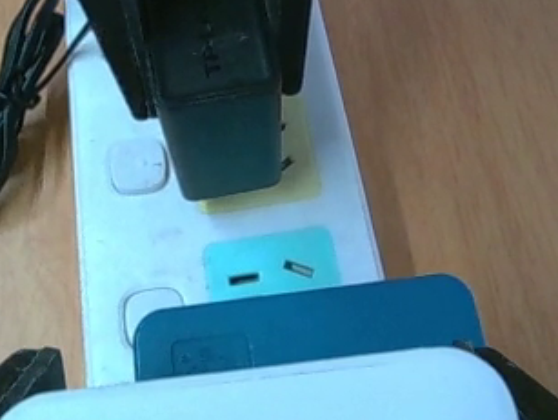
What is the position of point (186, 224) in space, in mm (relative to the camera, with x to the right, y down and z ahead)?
(-25, 4, 191)

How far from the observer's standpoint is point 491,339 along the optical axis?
0.213m

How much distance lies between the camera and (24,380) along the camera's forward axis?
0.083 metres

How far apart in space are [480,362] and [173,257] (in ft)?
0.409

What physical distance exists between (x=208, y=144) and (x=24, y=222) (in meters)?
0.094

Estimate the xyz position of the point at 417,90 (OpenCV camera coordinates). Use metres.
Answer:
(0.046, -0.040, 0.240)

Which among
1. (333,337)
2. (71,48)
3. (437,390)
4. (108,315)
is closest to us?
(437,390)

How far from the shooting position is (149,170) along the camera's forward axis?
0.642ft

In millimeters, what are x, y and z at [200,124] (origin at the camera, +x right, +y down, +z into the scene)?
(-16, -18, 145)

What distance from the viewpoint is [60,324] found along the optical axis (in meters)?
0.211

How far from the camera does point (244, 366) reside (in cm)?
11.8

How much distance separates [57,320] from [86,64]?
0.249 feet

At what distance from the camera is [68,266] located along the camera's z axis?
21.6 cm

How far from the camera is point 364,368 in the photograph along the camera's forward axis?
0.070m

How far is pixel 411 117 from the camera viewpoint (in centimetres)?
23.6

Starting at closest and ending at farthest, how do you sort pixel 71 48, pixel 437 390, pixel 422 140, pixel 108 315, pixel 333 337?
pixel 437 390, pixel 333 337, pixel 108 315, pixel 71 48, pixel 422 140

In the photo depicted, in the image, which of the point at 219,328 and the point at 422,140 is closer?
the point at 219,328

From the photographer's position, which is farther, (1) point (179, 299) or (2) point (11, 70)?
(2) point (11, 70)

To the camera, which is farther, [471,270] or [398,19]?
[398,19]

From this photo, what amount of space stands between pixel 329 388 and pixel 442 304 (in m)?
0.058

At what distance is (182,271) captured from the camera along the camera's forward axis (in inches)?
7.35
